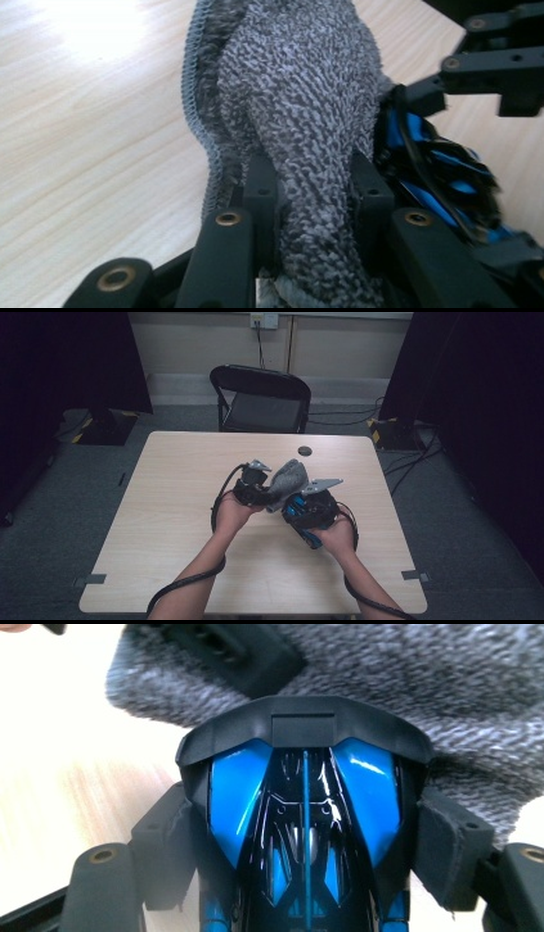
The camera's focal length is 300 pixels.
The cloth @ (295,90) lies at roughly 90 mm from the camera.
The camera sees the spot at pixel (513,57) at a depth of 124 mm.
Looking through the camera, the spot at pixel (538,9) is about 125 mm away.
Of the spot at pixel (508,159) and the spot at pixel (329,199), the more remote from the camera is the spot at pixel (508,159).
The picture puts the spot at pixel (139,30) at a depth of 268 mm.
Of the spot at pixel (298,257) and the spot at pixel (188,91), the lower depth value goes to the spot at pixel (298,257).
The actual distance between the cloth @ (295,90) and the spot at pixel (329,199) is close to 34 mm.
